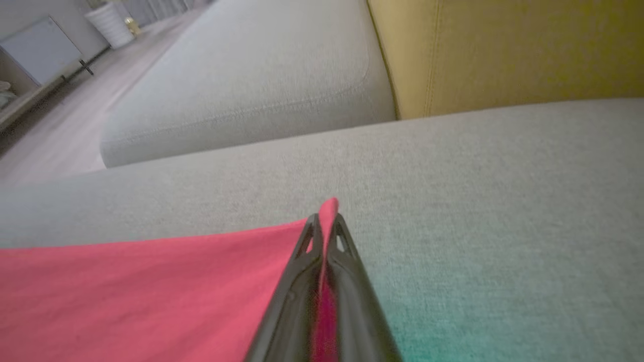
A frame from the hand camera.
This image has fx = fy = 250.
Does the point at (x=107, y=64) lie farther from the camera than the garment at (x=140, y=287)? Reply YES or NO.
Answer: YES
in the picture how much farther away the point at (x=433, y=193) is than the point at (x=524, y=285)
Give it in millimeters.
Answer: ~46mm
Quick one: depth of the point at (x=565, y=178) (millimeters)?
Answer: ~153mm
